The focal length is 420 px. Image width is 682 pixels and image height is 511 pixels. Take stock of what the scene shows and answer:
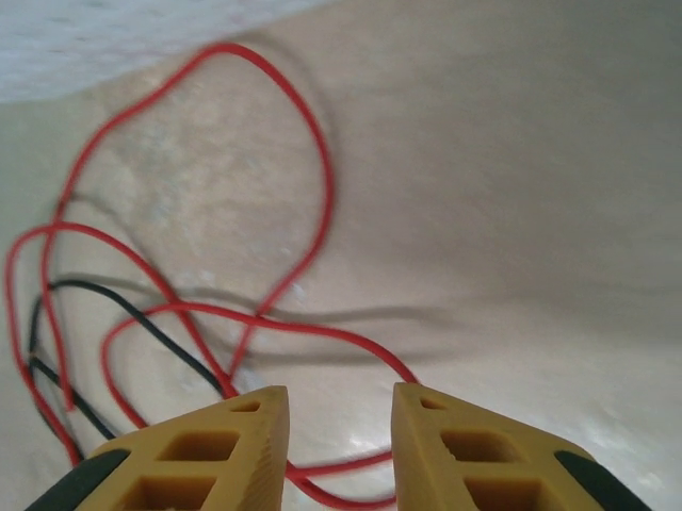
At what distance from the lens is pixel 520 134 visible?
4.32 inches

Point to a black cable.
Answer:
(167, 341)

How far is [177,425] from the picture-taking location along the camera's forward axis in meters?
0.073

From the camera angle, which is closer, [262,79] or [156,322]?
[262,79]

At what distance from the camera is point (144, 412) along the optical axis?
181 millimetres

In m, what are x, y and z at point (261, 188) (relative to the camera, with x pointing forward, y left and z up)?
(0.143, 0.026, 0.022)

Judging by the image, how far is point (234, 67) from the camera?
0.140m

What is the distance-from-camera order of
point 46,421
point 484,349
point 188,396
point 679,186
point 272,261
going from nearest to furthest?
point 679,186 → point 484,349 → point 272,261 → point 188,396 → point 46,421

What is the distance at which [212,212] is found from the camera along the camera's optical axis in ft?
0.499

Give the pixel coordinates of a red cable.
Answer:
(320, 181)

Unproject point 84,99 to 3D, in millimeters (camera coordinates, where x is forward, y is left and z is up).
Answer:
(170, 104, 63)

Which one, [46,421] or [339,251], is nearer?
[339,251]

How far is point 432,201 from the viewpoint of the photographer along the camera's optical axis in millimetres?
121

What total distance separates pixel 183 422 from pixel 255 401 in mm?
14

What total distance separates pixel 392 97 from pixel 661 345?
0.314 feet

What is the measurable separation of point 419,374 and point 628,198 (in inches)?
2.92

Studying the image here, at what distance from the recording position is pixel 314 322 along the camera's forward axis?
142 millimetres

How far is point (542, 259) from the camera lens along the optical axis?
0.367 feet

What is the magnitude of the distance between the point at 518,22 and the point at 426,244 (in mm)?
62
